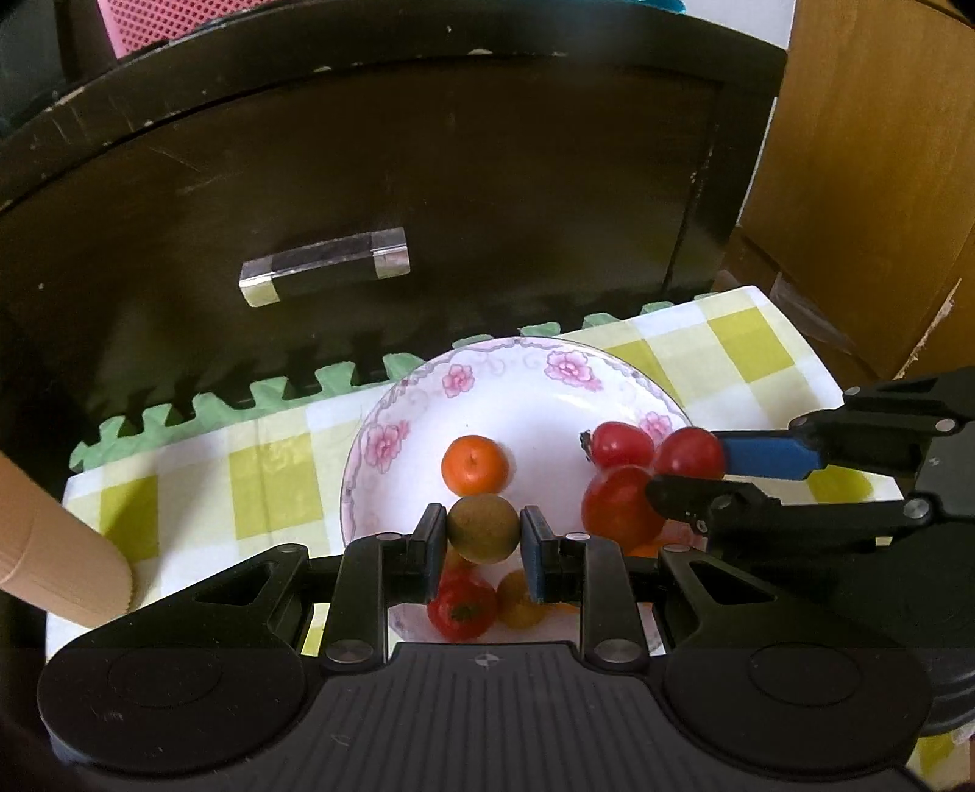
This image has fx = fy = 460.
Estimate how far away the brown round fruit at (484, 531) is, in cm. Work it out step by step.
Actual size ≈ 2.4 cm
Opposite edges: (484, 494), (484, 564)
Apparent size = 564 - 494 = 70 px
Depth = focal length * actual size / apparent size = 460 * 2.4 / 70 = 15.8 cm
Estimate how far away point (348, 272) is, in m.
0.22
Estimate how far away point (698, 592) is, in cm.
7.4
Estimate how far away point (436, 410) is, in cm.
24.8
